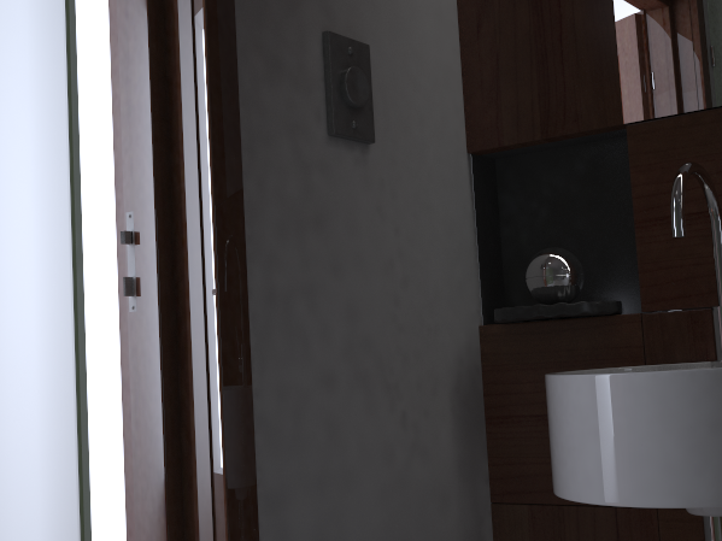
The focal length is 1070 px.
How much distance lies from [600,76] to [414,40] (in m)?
0.33

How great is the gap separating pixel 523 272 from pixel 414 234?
0.32 metres

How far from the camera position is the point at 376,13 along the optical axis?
1773 millimetres

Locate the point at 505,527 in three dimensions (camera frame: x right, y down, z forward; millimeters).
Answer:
(256, 454, 1892)

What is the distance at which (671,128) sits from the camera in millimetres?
1728

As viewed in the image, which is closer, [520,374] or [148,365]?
[148,365]

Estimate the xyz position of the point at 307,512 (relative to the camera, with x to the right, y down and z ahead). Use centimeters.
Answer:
(-7, 34, 152)

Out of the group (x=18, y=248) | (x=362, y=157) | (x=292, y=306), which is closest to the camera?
(x=18, y=248)

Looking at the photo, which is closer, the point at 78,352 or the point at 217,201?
the point at 78,352

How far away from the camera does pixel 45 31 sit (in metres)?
0.31

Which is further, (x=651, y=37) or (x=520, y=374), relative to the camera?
(x=520, y=374)

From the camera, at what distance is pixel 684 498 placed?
1.29m

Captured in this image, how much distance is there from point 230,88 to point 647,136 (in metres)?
0.71

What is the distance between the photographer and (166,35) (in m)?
1.48

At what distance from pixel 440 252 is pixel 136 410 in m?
0.64

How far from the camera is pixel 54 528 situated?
295 mm

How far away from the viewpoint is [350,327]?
1634 mm

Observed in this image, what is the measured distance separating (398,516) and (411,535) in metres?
0.05

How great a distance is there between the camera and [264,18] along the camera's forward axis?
1.54 m

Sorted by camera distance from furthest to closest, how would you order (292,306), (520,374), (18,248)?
(520,374) > (292,306) > (18,248)

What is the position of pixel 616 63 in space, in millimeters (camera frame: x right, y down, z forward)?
(434, -352, 1792)

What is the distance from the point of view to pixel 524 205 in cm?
202

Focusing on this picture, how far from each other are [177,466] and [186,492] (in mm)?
35
